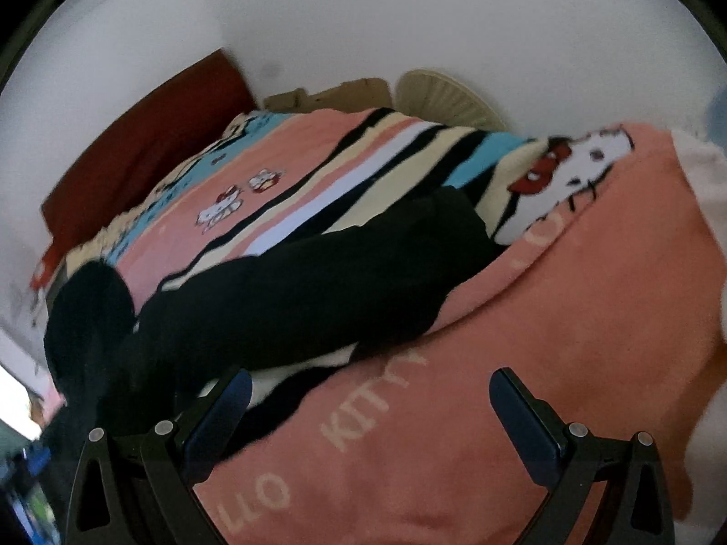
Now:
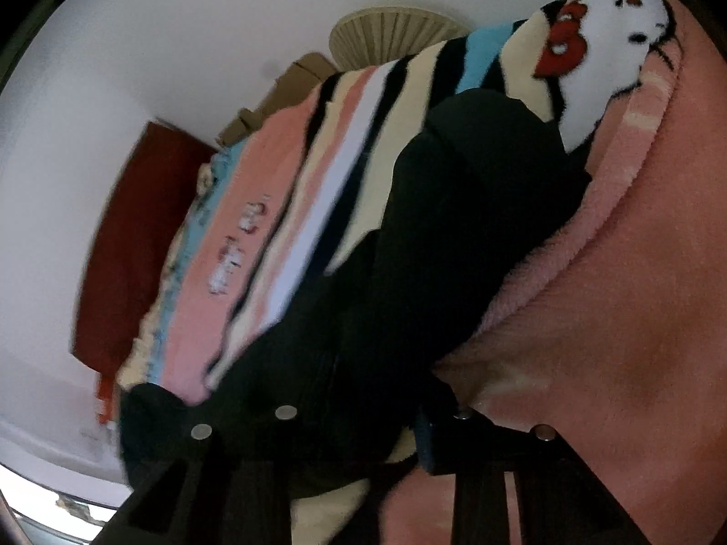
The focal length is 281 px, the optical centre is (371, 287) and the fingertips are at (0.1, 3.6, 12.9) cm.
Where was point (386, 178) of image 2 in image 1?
[376, 203]
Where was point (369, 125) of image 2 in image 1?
[387, 161]
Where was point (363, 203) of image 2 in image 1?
[349, 213]
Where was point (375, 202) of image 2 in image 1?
[356, 217]
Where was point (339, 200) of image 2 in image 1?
[336, 202]
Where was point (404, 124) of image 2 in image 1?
[409, 175]
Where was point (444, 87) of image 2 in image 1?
[449, 162]
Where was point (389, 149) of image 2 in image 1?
[389, 185]
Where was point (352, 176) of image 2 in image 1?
[353, 190]
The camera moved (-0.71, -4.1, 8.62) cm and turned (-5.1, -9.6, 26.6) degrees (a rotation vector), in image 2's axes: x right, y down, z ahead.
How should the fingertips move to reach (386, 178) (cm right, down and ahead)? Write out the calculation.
In image 1: (376, 203)
Lens distortion: small
With the camera's turn undone = (376, 203) rotated by (5.1, 9.6, -26.6) degrees = (377, 171)
Parallax in x = 377 - 386 = -9 px, too small to triangulate
Depth ≈ 23.7 cm
Right of the camera ≈ 1.4 cm
Down from the camera ≈ -9.7 cm
Offset = (right, down, depth) - fingertips = (1.4, -9.7, 23.7) - (0.1, 3.6, 12.9) = (1.3, -13.3, 10.8) cm
Between the fingers? no
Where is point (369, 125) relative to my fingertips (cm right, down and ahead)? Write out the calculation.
In image 1: (387, 161)
Lens distortion: too large to triangulate
Depth ≈ 27.7 cm
Right of the camera ≈ -0.2 cm
Down from the camera ≈ -18.1 cm
Offset = (right, down, depth) - fingertips = (-0.2, -18.1, 27.7) - (0.1, 3.6, 12.9) = (-0.3, -21.7, 14.8) cm
Between the fingers? no
